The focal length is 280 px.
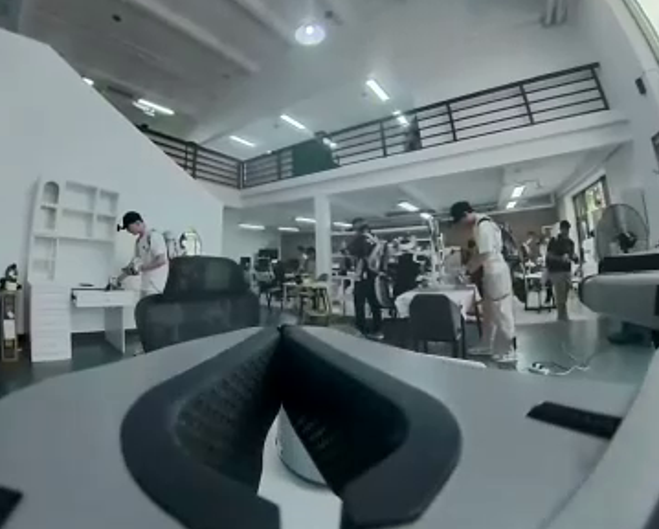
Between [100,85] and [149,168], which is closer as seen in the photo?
[149,168]

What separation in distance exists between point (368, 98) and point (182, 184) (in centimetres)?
602.4

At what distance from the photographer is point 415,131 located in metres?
5.036

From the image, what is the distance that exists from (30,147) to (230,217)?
5352 millimetres

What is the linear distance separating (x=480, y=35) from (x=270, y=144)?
7.294 metres

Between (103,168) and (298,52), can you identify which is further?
(298,52)

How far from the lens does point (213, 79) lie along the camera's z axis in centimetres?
631.4

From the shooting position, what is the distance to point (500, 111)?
4.251 m

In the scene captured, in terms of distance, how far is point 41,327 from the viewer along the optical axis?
201.3 centimetres

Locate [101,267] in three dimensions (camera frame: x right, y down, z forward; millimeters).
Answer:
(-2860, 204, 2903)

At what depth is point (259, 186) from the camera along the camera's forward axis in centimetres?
673.9

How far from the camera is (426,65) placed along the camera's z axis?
5479mm

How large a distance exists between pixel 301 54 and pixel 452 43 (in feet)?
12.623

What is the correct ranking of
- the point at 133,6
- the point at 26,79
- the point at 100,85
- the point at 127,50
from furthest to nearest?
1. the point at 100,85
2. the point at 127,50
3. the point at 133,6
4. the point at 26,79

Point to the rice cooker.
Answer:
(294, 445)

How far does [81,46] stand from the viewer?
379.6 cm

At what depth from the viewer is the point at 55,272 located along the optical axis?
2.362m

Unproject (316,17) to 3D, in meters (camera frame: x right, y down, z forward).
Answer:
(-0.068, -5.648, 4.823)
